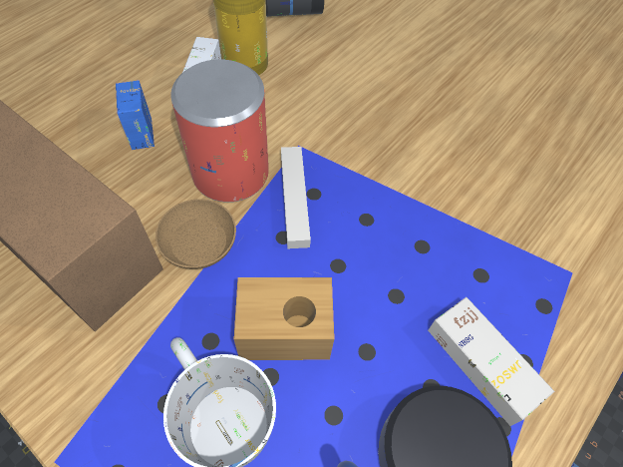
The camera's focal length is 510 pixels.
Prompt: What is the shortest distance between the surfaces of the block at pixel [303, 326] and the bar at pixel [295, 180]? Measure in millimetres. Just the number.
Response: 52

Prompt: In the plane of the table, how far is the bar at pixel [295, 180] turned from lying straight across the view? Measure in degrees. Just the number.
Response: 85

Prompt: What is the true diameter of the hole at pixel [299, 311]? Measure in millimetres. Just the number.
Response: 24

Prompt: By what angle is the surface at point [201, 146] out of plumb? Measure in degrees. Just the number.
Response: 0

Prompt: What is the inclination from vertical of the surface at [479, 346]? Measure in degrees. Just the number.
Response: 90

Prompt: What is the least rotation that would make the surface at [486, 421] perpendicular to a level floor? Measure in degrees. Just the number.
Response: 89

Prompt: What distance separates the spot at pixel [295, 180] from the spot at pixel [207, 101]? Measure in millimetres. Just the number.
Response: 118

